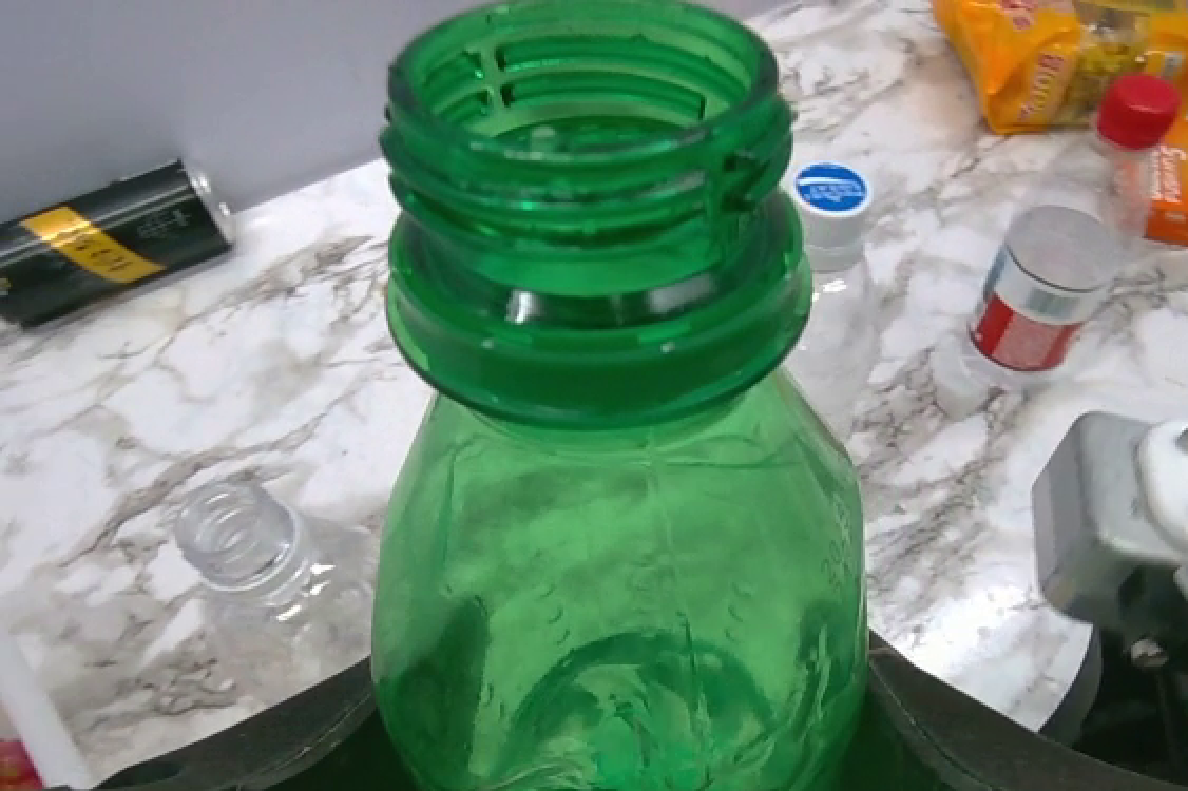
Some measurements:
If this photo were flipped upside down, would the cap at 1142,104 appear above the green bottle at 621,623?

no

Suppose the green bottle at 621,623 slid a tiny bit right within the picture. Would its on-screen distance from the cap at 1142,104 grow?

no

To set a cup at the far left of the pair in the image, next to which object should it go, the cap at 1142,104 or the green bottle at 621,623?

the green bottle

